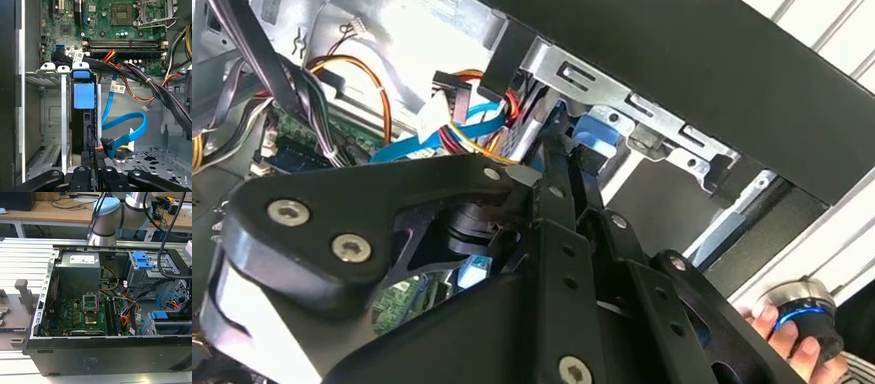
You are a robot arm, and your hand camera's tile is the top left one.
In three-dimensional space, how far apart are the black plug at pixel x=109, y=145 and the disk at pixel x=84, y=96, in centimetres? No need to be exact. Roughly 5 cm.
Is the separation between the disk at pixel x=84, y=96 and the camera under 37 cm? Yes
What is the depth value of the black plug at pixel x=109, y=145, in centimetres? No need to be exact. 15 cm or so.
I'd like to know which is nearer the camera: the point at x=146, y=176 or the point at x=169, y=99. It looks like the point at x=146, y=176 is nearer.
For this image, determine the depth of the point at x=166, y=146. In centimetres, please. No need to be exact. About 33 cm from the camera.
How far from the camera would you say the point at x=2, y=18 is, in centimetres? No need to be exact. Somewhere near 14 cm.
